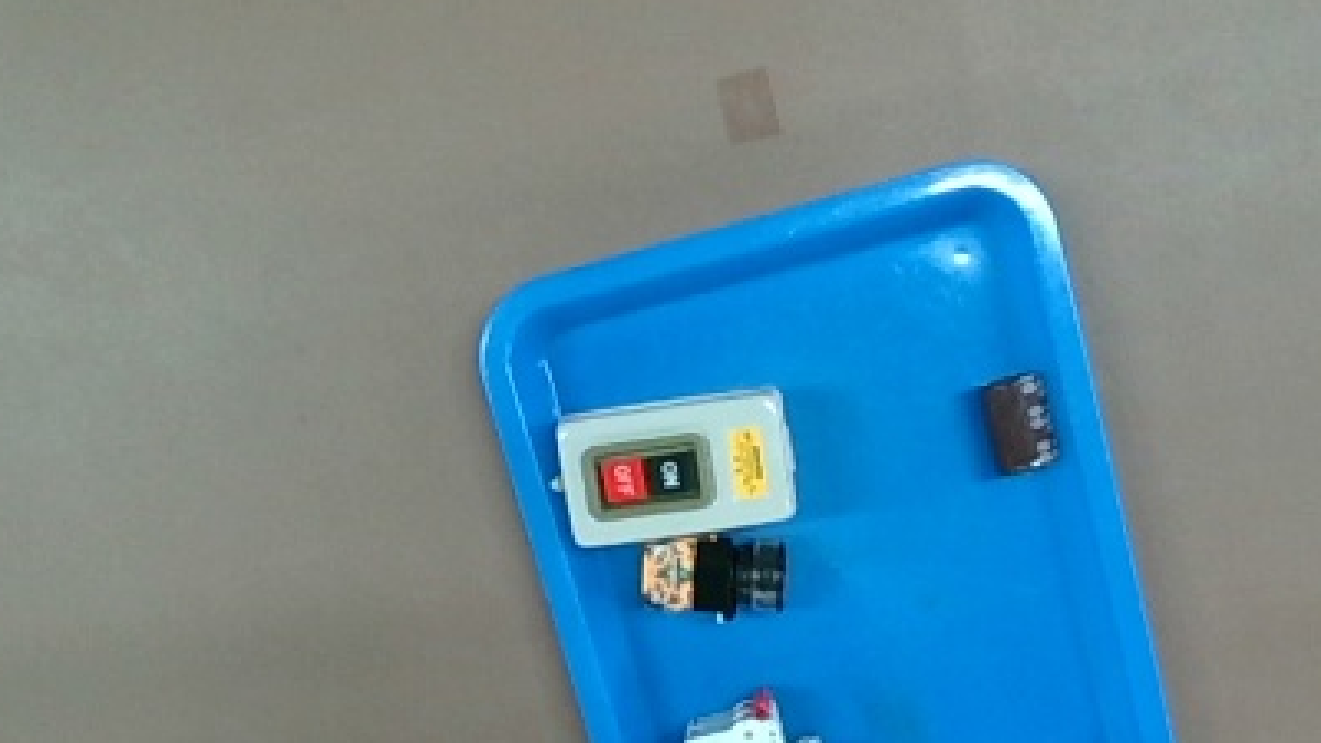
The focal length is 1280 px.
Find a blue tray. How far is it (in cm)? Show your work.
Pixel: (959, 642)
Edge pixels: (559, 635), (1115, 491)
Apparent size = √((1115 − 559)² + (635 − 491)²) = 574 px
Physical size ≈ 26.4 cm
Distance = focal length × physical size ÷ apparent size = 1280 × 26.4 ÷ 574 = 58.9 cm
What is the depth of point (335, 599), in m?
0.62
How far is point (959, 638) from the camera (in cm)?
62.2
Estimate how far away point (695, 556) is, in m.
0.58
